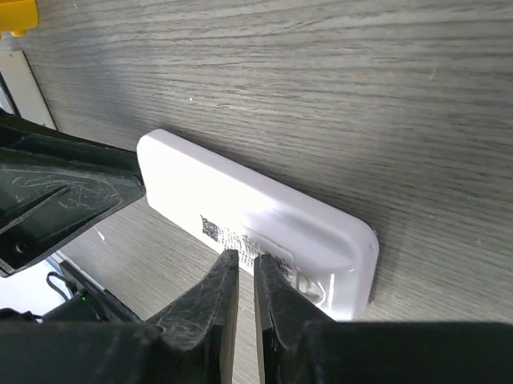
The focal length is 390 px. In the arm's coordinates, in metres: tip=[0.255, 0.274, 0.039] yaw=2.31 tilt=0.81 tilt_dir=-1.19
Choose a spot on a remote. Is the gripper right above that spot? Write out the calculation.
Remote: pixel (248, 200)
Where the gripper would land: (293, 226)
Offset right in the image ≈ -0.008 m
Offset up in the image ≈ 0.018 m
Image right, in the arm's axes = (cos(yaw), sin(yaw)) = (cos(2.31), sin(2.31)) = (-0.674, 0.739)
Image up, in the arm's axes = (-sin(yaw), cos(yaw)) = (-0.739, -0.674)
Move = offset right * image right + offset up * image up = -0.008 * (-0.674, 0.739) + 0.018 * (-0.739, -0.674) = (-0.008, -0.018) m
Goal = tip + move = (0.255, 0.274) + (-0.008, -0.018) = (0.247, 0.256) m
Length of the move = sqrt((-0.008)^2 + (-0.018)^2) = 0.01970 m
Lined up (within 0.02 m)? 0.01970 < 0.02, so yes
